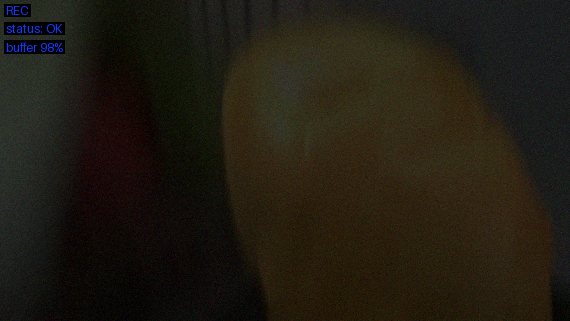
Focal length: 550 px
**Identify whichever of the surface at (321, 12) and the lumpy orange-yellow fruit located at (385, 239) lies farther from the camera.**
The surface at (321, 12)

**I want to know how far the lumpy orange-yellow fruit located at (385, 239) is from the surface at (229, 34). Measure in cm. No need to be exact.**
28 cm

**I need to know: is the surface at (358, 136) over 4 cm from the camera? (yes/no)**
Yes

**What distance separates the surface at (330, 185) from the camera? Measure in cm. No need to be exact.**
8 cm

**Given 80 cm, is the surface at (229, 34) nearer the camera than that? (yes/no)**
Yes

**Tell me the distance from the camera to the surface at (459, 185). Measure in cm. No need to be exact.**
8 cm

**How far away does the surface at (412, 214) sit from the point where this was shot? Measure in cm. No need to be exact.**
8 cm

